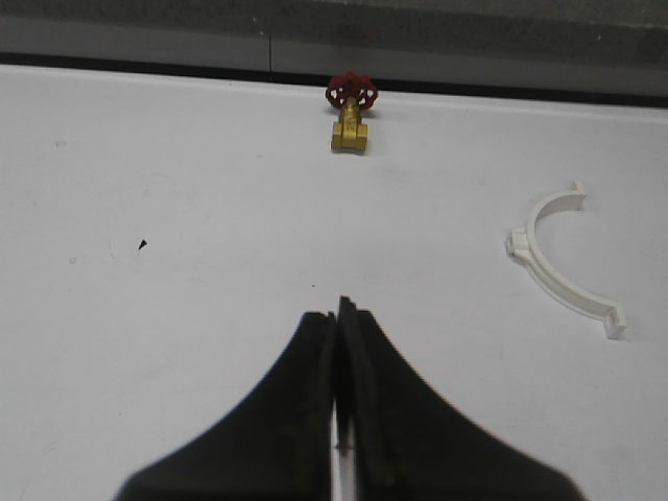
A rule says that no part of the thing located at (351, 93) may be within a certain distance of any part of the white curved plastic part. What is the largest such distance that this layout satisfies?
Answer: Roughly 156mm.
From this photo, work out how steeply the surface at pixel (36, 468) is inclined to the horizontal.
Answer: Roughly 0°.
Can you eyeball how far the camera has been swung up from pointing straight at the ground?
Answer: Roughly 38°.
